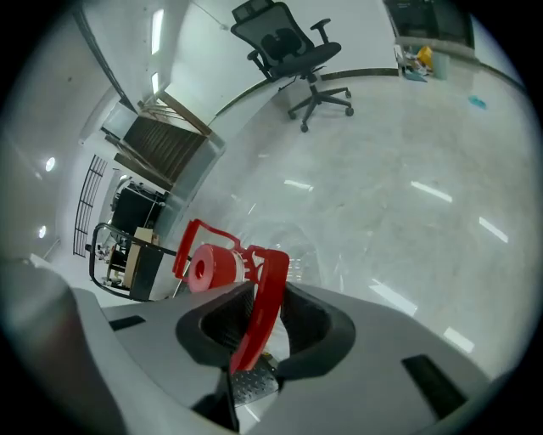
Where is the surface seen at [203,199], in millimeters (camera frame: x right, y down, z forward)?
(-574, -192, 1061)

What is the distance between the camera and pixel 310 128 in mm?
902

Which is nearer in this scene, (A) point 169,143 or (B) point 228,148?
(B) point 228,148

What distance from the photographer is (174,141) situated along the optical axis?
7.865 ft

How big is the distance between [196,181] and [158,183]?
160.4 cm

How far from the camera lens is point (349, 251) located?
18.58 inches

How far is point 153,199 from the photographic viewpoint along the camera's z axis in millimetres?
1873

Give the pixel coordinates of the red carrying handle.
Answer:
(265, 305)

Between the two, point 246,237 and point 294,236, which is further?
point 246,237

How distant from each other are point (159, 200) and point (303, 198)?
270.6 cm

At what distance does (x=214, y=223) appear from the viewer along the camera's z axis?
1157mm

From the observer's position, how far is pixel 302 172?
0.788m

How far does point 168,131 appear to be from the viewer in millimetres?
2505

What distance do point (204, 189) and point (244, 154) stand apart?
1.610 feet

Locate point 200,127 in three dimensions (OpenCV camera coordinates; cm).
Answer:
(-135.3, -188.6, 207.0)

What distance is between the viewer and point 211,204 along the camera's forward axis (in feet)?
3.702

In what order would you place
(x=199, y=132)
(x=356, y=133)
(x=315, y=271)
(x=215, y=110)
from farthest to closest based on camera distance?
1. (x=215, y=110)
2. (x=199, y=132)
3. (x=356, y=133)
4. (x=315, y=271)

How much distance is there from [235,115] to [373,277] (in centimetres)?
248.6
